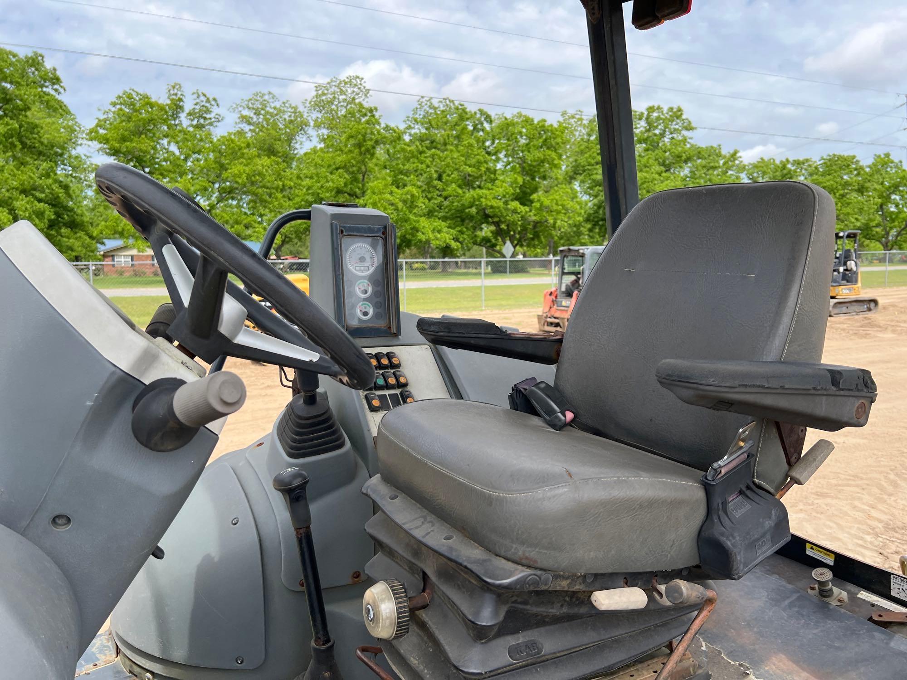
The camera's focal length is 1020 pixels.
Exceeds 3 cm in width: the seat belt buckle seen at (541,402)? Yes.
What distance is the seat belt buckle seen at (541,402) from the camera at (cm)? 170.5 cm.
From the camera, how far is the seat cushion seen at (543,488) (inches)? 49.7 in.
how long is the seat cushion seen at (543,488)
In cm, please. 42.8 cm.
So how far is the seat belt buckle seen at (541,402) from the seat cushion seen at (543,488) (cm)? 45.0 cm.
